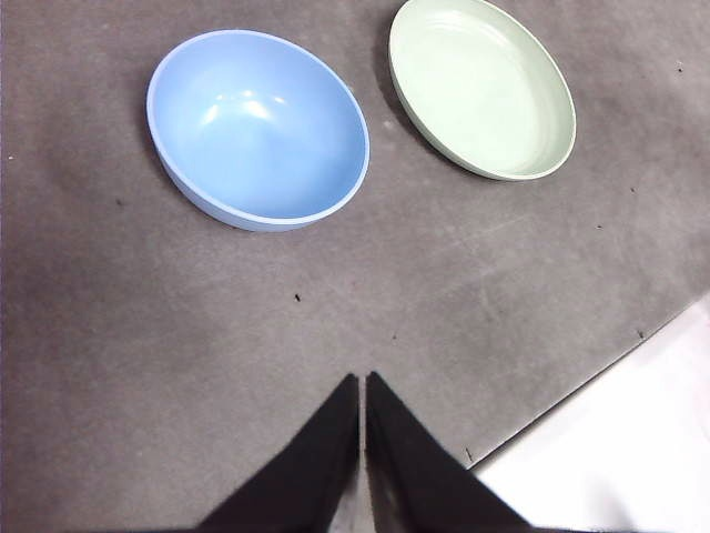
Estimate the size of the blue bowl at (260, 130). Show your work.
True size ≈ 13.5 cm
Edges: (209, 33), (305, 224)
Size in pixels = sqrt((305 - 209)^2 + (224 - 33)^2) = 214 px
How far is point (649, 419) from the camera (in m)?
0.43
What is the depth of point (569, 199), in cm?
48.6
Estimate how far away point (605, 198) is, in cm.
50.9
